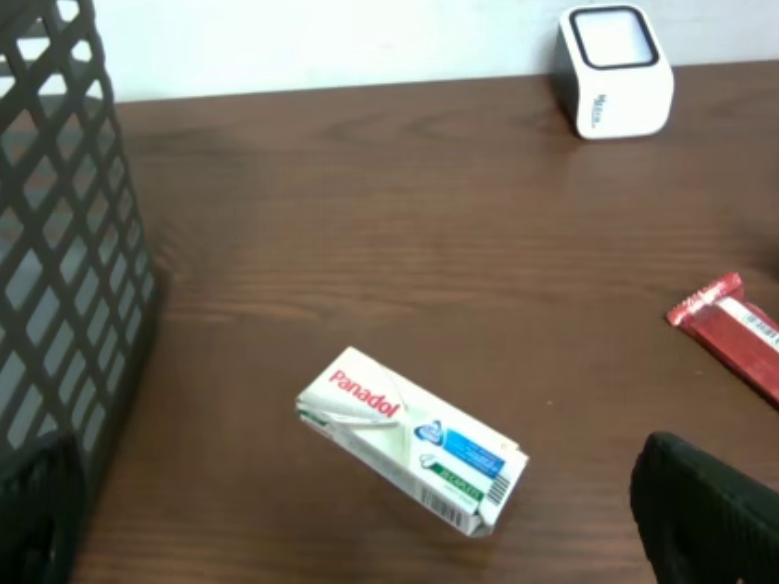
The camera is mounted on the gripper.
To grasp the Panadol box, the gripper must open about 0.05 m.
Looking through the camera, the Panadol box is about 0.33 m away.
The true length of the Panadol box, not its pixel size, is 0.13 m.
